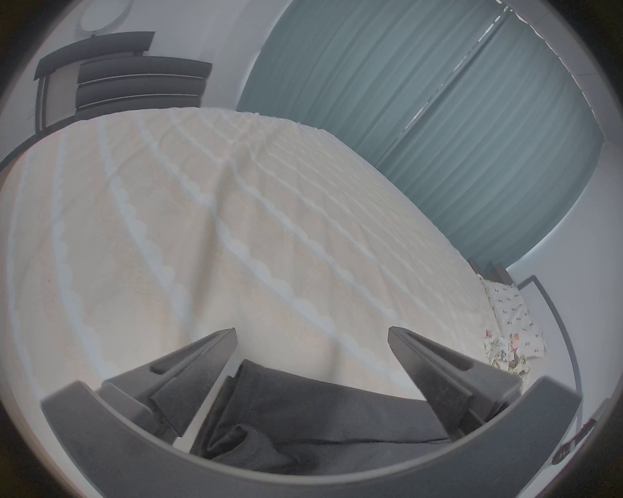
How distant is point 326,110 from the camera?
1.26 meters

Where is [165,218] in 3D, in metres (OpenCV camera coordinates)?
(-0.140, -0.030, 0.130)

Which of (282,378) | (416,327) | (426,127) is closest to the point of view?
(282,378)

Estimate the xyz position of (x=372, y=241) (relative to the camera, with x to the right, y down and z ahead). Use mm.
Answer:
(120, -14, 316)

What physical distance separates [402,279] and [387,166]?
1330 mm

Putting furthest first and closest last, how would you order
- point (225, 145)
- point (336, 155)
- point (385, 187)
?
point (385, 187), point (336, 155), point (225, 145)

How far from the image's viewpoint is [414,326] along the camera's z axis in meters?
0.23

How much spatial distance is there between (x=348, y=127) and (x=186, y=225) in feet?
5.22

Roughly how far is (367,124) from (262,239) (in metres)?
1.52

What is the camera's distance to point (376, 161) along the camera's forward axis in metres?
1.30

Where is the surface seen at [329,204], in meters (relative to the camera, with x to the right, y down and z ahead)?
(0.036, -0.087, 0.318)

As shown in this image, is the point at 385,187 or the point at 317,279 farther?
the point at 385,187

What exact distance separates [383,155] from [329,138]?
0.64m

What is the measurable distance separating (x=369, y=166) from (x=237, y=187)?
97.5cm

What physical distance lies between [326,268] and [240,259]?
0.332 feet

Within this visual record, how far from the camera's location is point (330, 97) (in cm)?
118.7

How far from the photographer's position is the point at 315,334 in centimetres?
14.4

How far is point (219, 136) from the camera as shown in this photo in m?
0.28

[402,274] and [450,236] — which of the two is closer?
[402,274]

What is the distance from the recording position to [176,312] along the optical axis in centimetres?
9.5

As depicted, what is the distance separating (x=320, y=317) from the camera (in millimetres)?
157

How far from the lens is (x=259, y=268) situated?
0.513 ft
